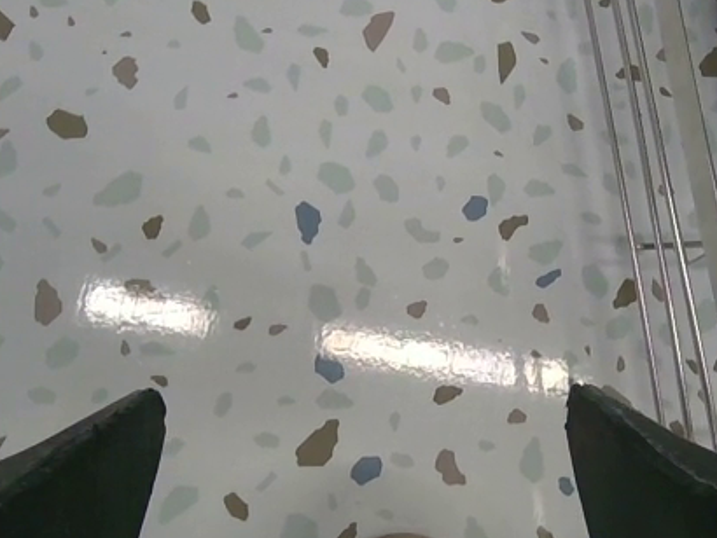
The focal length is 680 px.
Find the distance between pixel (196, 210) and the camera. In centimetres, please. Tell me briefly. The camera is separated from pixel (196, 210) by 33.7cm.
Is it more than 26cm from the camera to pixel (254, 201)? yes
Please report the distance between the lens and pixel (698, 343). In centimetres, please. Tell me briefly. The camera sees pixel (698, 343) at a depth of 35.2cm.
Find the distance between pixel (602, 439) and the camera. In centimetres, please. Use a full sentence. Seen from the camera, pixel (602, 439) lies at a depth of 11.9cm.
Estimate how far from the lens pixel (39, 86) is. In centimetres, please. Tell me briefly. Judging by eye, pixel (39, 86) is 33.9cm from the camera.
